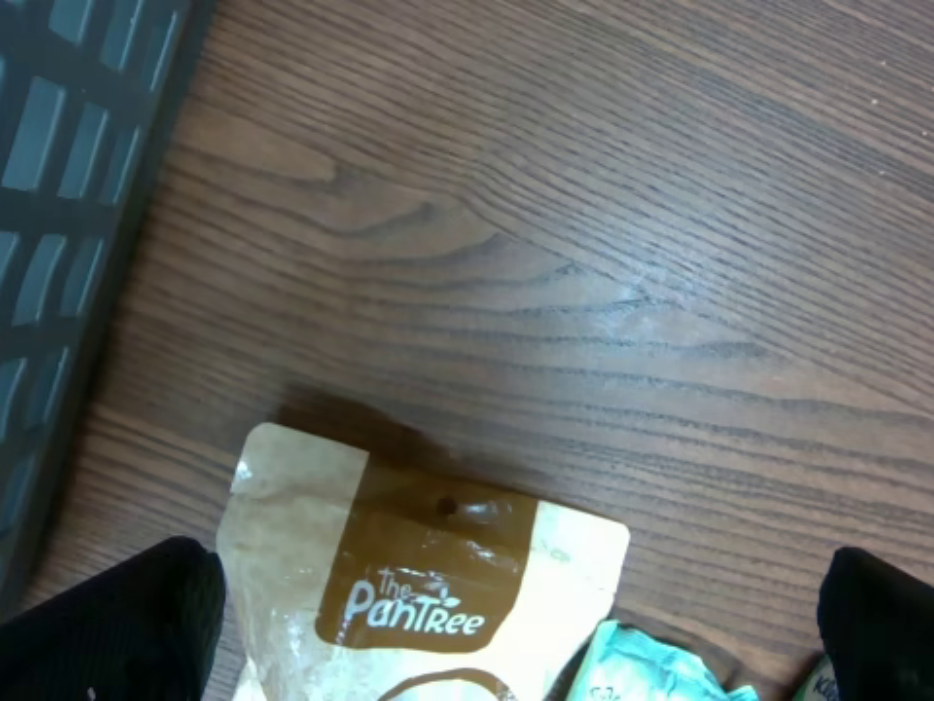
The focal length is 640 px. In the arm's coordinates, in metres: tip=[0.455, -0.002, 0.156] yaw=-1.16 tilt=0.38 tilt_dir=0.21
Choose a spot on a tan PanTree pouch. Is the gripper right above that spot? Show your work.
Tan PanTree pouch: at (423, 583)
Going straight down, the gripper lands at: (479, 403)
Gap right in the image ≈ -0.021 m
Gap up in the image ≈ -0.061 m
Image right, in the arm's axes = (cos(yaw), sin(yaw)) = (cos(-1.16), sin(-1.16)) = (0.399, -0.917)
Image up, in the arm's axes = (-sin(yaw), cos(yaw)) = (0.917, 0.399)
Move = gap right · image right + gap up · image up = -0.021 · (0.399, -0.917) + (-0.061) · (0.917, 0.399) = (-0.064, -0.005) m
Target = tip + move = (0.455, -0.002) + (-0.064, -0.005) = (0.391, -0.007) m
Distance to move = √((-0.064)² + (-0.005)²) = 0.064 m
Lined up (within 0.02 m)? 0.064 ≥ 0.02, so no
